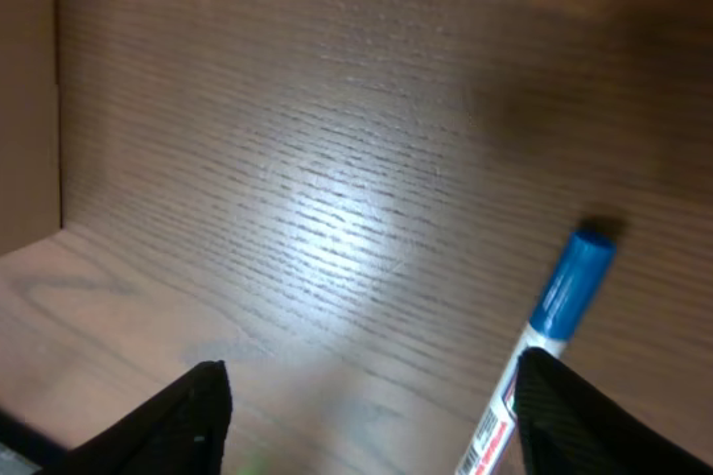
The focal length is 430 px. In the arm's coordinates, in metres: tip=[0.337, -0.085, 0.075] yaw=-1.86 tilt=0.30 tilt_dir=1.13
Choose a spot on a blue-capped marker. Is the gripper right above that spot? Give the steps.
Blue-capped marker: at (584, 263)
Spot straight below the gripper: (423, 246)
Error right in the picture: about 0.055 m
Error up in the picture: about 0.007 m (measured parallel to the ground, though from here the point appears below the landing spot)
Picture right, in the arm's axes = (cos(yaw), sin(yaw)) = (cos(-1.86), sin(-1.86)) = (-0.285, -0.958)
Picture up, in the arm's axes = (-sin(yaw), cos(yaw)) = (0.958, -0.285)
Move = error right * picture right + error up * picture up = 0.055 * (-0.285, -0.958) + 0.007 * (0.958, -0.285) = (-0.009, -0.055) m
Goal = tip + move = (0.337, -0.085) + (-0.009, -0.055) = (0.328, -0.140) m
Distance to move = sqrt((-0.009)^2 + (-0.055)^2) = 0.056 m
Lined up (within 0.02 m)? 0.056 >= 0.02, so no
